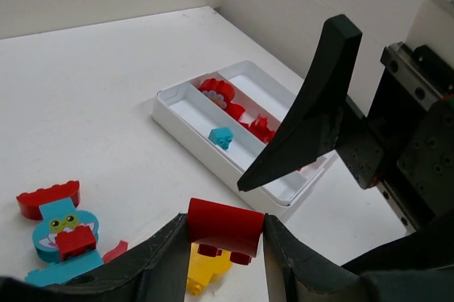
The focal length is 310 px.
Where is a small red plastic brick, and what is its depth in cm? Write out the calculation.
Pixel: (79, 241)
Endpoints: (72, 231), (80, 254)
Apparent size = sqrt((80 - 72)**2 + (254 - 231)**2) = 24 px
Physical size ~ 2.3 cm
Distance = focal length * physical size / apparent size = 310 * 2.3 / 24 = 29.7 cm
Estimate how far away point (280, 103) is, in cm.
65.1
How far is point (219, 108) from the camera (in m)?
0.520
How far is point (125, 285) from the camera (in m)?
0.067
